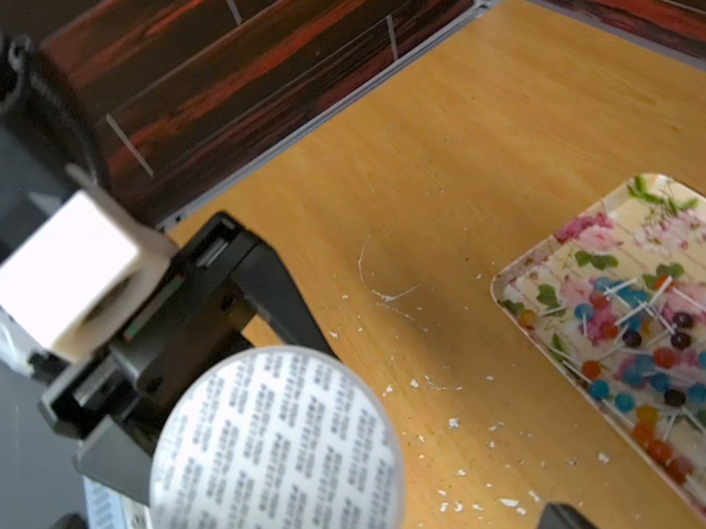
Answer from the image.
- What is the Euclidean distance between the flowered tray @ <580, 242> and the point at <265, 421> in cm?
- approx. 47 cm
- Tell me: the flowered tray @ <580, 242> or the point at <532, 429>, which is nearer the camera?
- the point at <532, 429>
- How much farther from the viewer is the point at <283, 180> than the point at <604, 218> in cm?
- approx. 18 cm
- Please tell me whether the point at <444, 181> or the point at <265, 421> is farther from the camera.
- the point at <444, 181>
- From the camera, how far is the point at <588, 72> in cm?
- approx. 63 cm
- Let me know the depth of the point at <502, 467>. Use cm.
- approx. 41 cm
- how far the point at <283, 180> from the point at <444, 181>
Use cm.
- approx. 24 cm
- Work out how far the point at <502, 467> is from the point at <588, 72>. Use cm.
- approx. 48 cm
